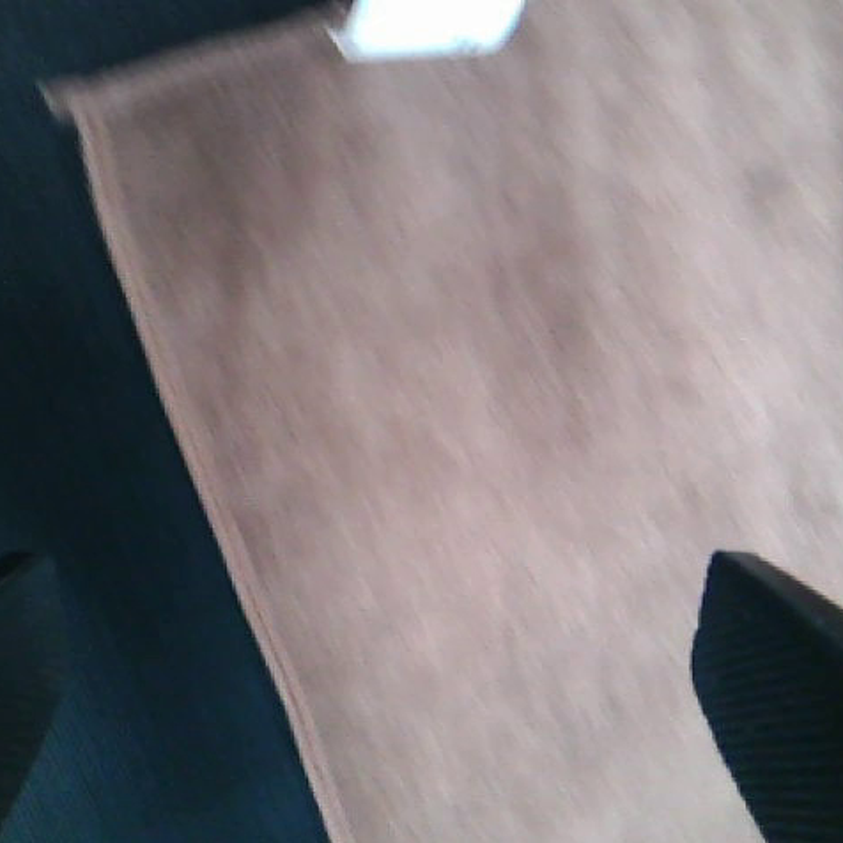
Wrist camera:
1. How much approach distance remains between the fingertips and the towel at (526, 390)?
2.9 in more.
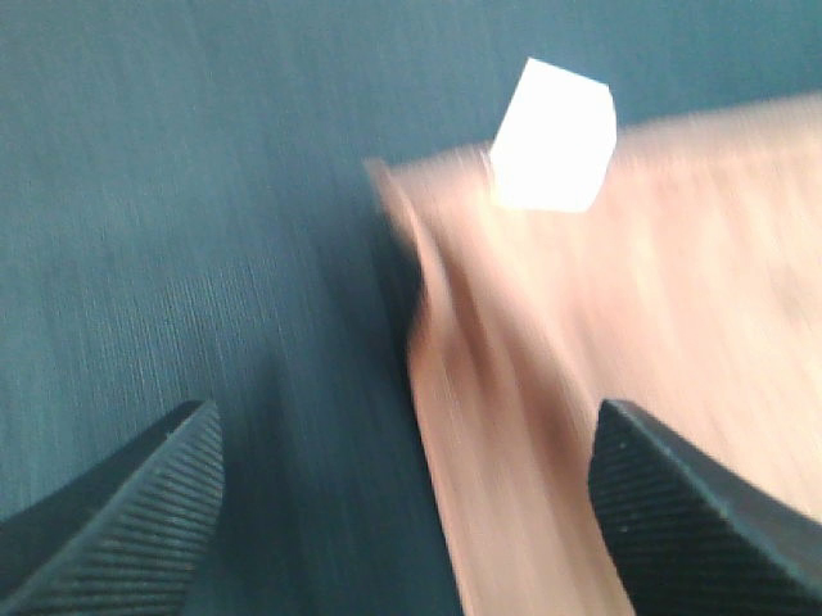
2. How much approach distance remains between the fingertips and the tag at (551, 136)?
4.7 in more.
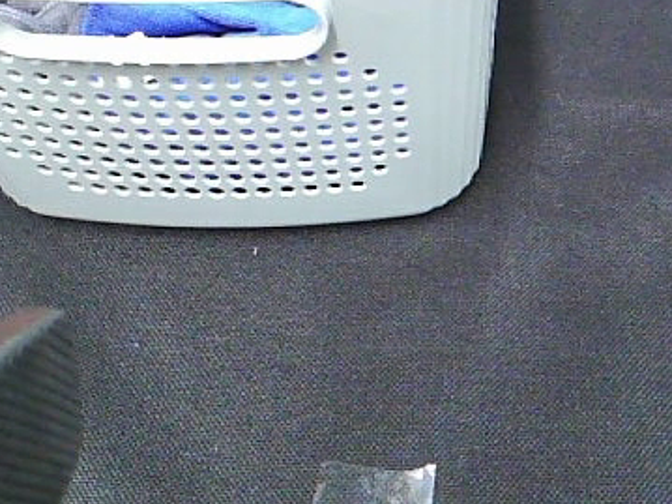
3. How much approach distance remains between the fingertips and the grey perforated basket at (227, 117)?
9.3 in more.
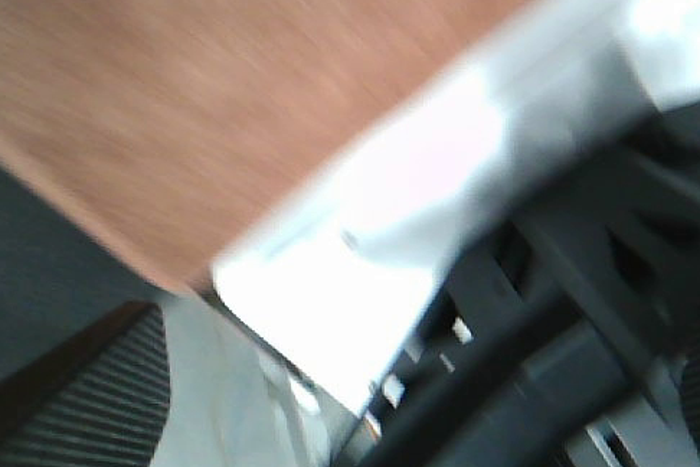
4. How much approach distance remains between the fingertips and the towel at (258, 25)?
3.4 in more.
